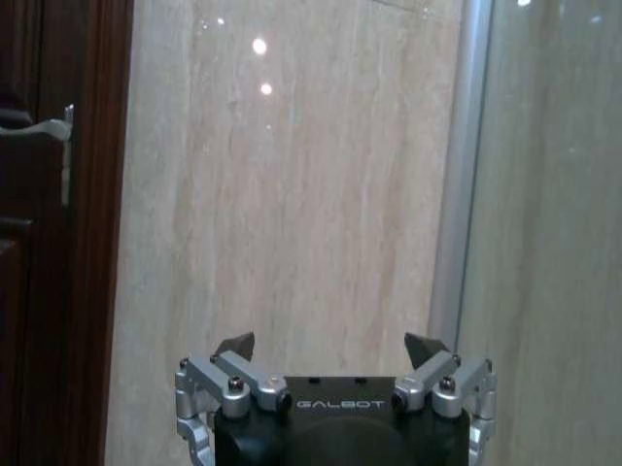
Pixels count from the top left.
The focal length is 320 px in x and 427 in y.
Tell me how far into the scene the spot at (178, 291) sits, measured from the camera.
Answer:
49.3 cm
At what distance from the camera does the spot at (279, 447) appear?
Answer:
11.3 cm
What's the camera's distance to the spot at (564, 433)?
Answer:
59.3 cm
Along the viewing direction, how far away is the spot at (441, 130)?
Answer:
53.6 cm
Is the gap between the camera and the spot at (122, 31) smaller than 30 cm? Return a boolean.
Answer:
False
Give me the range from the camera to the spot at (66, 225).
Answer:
55.7 cm
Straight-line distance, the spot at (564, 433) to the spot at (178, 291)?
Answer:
72.9 cm
